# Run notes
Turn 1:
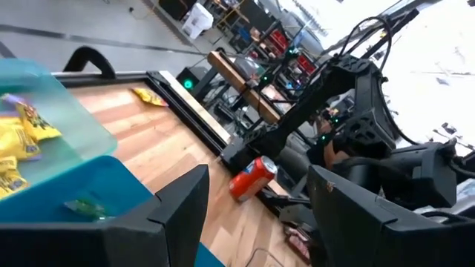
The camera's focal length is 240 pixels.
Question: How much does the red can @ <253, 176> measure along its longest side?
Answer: 0.135m

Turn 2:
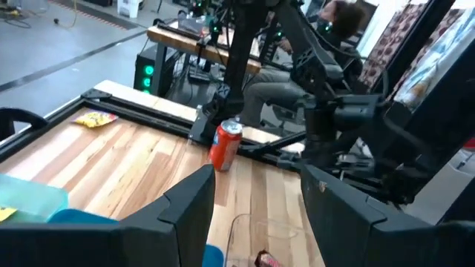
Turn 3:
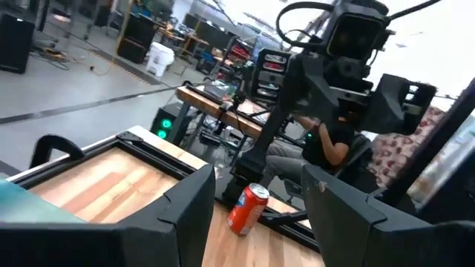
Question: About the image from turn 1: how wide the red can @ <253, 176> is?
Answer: 0.062m

